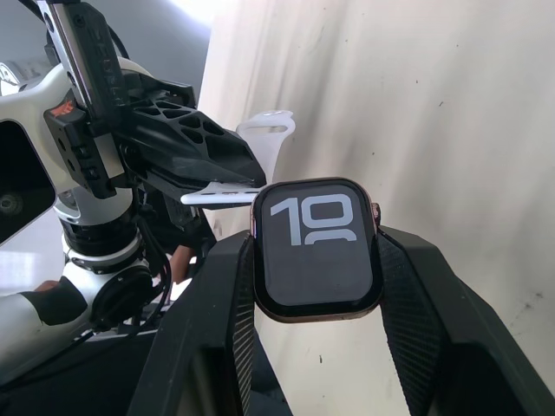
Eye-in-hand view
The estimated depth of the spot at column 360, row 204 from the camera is 97 millimeters.
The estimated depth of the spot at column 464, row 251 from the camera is 129 millimeters.
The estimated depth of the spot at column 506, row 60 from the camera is 123 millimeters.
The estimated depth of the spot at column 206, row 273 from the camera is 75 millimeters.
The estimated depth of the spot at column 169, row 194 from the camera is 134 millimeters.
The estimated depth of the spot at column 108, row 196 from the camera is 151 millimeters.
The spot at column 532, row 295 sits 107 millimeters from the camera.
